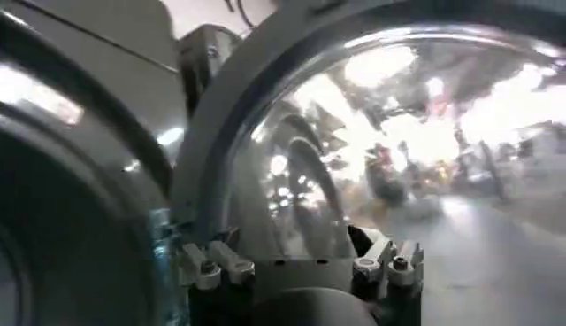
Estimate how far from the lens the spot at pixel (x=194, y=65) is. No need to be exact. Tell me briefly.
The camera sees the spot at pixel (x=194, y=65) at a depth of 65cm.
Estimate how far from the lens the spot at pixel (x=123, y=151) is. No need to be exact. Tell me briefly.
The camera sees the spot at pixel (x=123, y=151) at a depth of 37cm.
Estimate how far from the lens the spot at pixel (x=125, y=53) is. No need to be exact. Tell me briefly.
The camera sees the spot at pixel (x=125, y=53) at a depth of 41cm.
